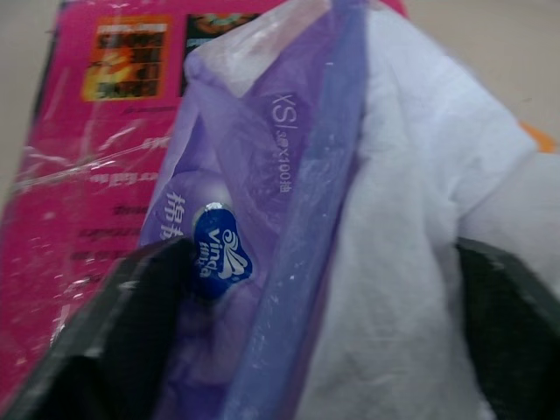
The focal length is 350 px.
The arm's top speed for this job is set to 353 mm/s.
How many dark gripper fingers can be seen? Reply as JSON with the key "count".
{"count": 2}

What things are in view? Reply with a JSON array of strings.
["purple plastic pack", "crumpled white tissue", "pink printed item", "dark gripper fingers", "pale surface"]

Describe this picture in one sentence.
Dark gripper fingers reach around an opened purple plastic pack and some crumpled white tissue, with a flat pink printed item behind them on a pale surface.

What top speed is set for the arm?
353 mm/s

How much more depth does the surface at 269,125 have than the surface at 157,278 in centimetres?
2.1 centimetres.

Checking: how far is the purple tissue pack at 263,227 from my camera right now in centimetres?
9.1 centimetres.

